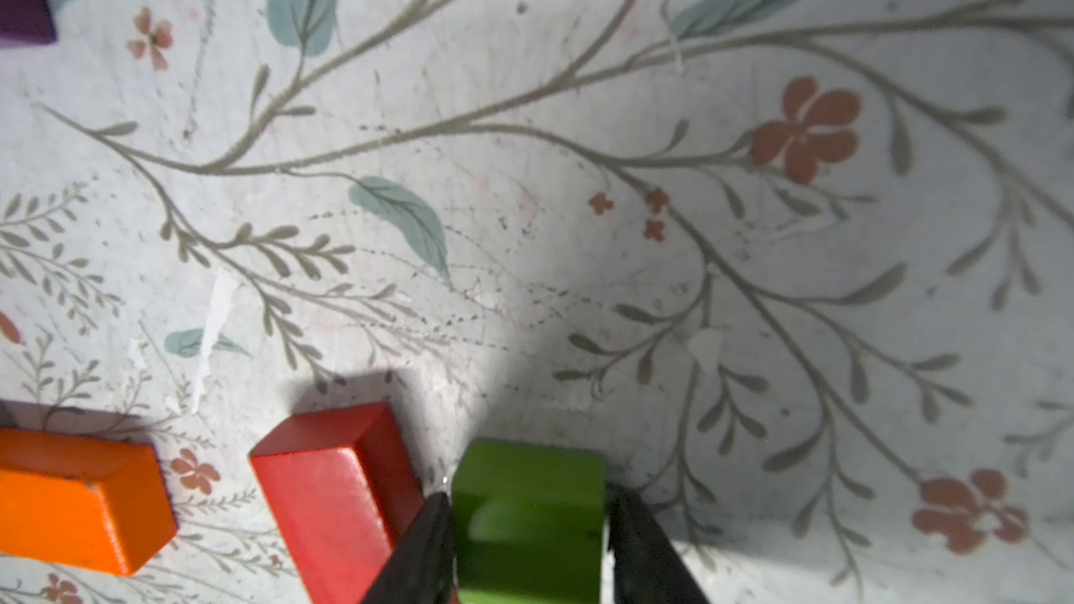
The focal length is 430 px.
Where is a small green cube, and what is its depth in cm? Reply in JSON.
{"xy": [525, 490], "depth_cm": 8.5}
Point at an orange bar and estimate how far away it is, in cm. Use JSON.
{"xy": [40, 496], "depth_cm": 11.2}
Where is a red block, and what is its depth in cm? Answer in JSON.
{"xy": [332, 466], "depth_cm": 9.0}
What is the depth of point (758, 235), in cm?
7.6
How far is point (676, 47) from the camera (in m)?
0.071
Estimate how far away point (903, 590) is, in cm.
8.9
